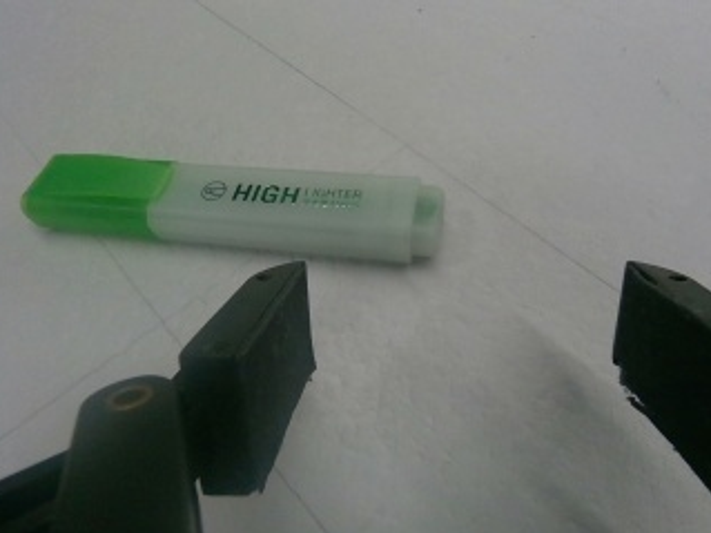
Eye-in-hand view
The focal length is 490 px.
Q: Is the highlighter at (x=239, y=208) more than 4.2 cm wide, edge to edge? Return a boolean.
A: false
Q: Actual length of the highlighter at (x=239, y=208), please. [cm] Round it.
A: 12 cm
